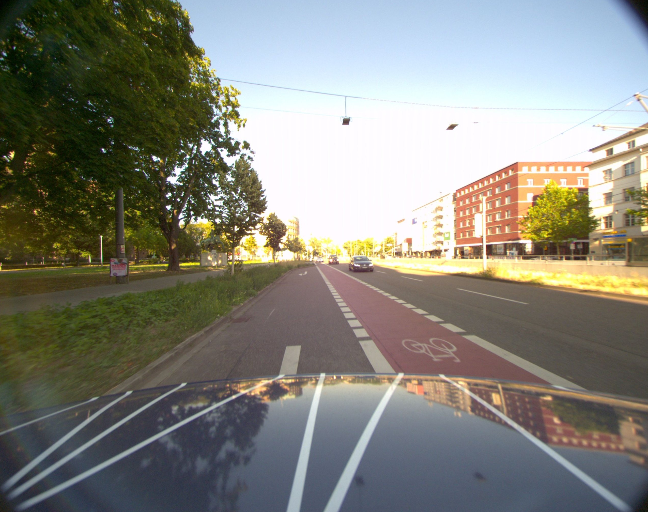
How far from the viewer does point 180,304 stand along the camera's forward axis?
6.78 meters

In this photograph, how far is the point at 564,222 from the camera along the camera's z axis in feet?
107

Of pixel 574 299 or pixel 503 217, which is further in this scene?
pixel 503 217

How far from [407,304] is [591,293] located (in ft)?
19.8

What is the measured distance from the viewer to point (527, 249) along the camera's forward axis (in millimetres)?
48032

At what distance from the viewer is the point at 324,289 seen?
37.5 ft

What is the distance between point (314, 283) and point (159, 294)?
8.01 m

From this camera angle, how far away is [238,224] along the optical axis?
12298mm

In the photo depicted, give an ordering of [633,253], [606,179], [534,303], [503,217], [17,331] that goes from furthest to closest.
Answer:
[503,217], [606,179], [633,253], [534,303], [17,331]

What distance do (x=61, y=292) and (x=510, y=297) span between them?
1738 centimetres

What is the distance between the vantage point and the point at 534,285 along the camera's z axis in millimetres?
9296

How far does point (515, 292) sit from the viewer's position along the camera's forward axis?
355 inches

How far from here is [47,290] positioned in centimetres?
1001

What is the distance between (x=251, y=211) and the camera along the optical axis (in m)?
12.4

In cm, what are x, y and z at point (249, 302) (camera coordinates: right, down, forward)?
(-268, 168, 827)

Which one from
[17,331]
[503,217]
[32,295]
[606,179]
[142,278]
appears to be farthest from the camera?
[503,217]

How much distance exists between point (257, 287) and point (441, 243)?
80.9m

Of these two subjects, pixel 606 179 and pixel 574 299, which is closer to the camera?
pixel 574 299

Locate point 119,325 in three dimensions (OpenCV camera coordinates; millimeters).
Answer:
(-4202, 1417, 4710)

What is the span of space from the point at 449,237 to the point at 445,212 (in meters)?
8.46

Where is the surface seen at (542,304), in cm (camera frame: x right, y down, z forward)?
(654, 145, 693)

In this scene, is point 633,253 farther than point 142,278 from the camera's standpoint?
No

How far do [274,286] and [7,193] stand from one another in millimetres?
12045
